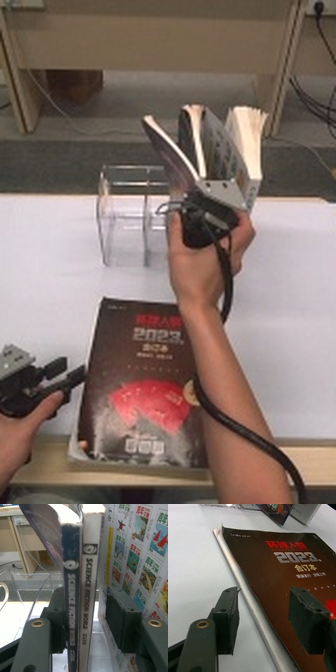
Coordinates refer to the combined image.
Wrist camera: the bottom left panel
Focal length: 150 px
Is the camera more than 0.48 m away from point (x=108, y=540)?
no
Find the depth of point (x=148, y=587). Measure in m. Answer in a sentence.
The z-distance from the camera to point (x=148, y=587) is 0.145 m.
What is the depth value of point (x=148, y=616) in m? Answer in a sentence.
The distance from the camera to point (x=148, y=616) comes out to 0.146 m.
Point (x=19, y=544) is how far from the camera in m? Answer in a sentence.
Point (x=19, y=544) is at a depth of 1.494 m.
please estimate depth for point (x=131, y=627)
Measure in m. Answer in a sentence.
The scene depth at point (x=131, y=627) is 0.079 m.
